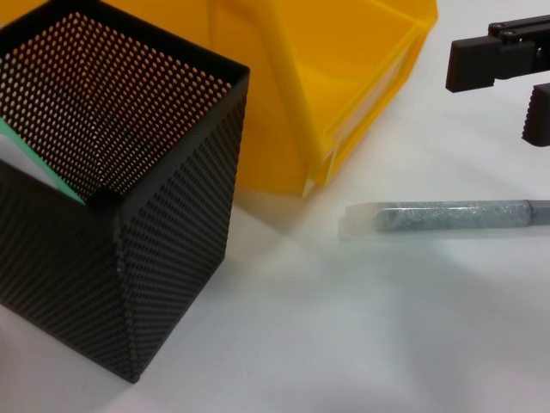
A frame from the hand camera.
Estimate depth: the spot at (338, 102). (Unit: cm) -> 32 centimeters
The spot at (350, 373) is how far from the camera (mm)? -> 222 millimeters
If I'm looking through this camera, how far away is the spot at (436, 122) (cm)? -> 33 centimeters
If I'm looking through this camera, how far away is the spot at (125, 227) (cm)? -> 13 centimeters
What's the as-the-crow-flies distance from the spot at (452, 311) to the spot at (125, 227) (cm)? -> 17 centimeters
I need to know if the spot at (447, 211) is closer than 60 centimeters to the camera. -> yes
